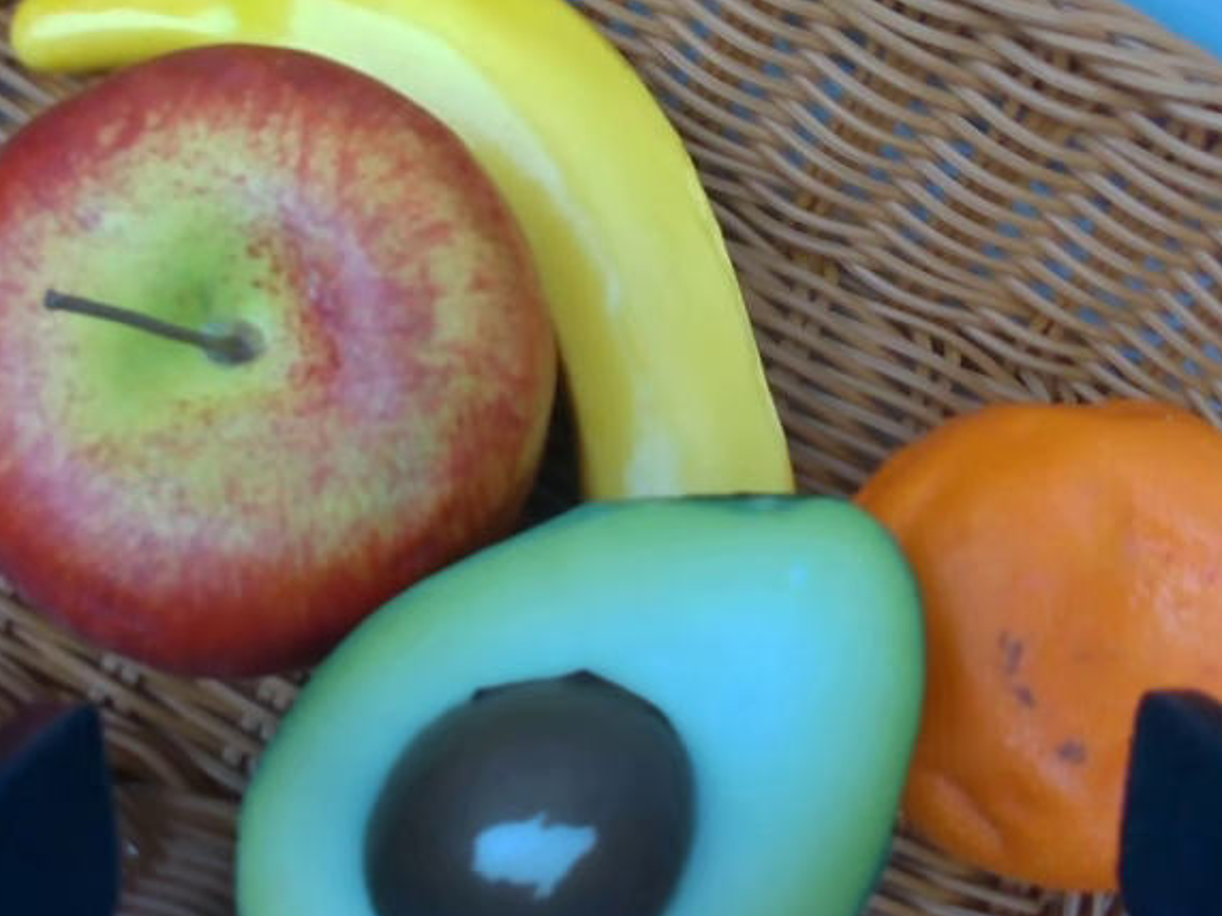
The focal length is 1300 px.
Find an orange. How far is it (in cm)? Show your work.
Pixel: (1036, 640)
Edge pixels: (1062, 405), (1062, 889)
Size in pixels = 889 - 405 = 484 px
Real size ~ 6.5 cm
Depth = focal length * real size / size in pixels = 1300 * 6.5 / 484 = 17.5 cm
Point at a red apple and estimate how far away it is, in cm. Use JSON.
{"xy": [219, 343], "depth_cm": 14.5}
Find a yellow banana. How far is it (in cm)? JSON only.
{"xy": [585, 255], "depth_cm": 18.9}
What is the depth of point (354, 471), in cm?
14.5
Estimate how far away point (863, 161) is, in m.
0.216
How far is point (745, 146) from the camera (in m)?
0.223
